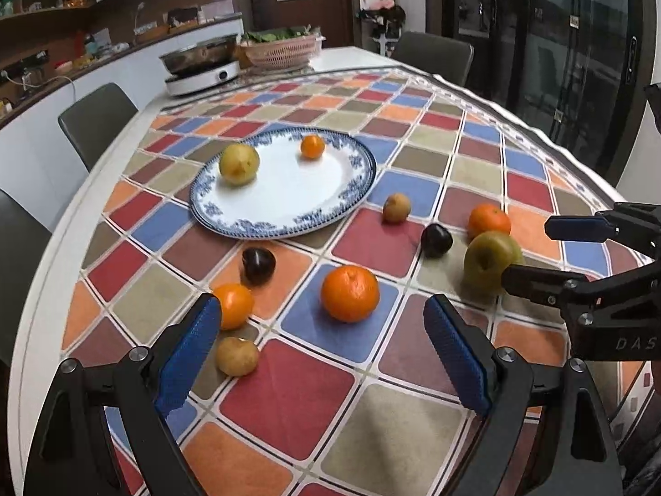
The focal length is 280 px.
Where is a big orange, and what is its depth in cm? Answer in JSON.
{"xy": [350, 293], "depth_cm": 17.1}
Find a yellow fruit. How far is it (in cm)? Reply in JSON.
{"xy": [239, 164], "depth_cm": 29.3}
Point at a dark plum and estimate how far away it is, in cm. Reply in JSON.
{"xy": [258, 264], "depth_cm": 20.8}
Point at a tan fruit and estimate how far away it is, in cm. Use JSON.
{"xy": [236, 355], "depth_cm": 15.2}
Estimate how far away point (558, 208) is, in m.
0.252
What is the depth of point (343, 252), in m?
0.236
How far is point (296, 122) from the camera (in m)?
0.447
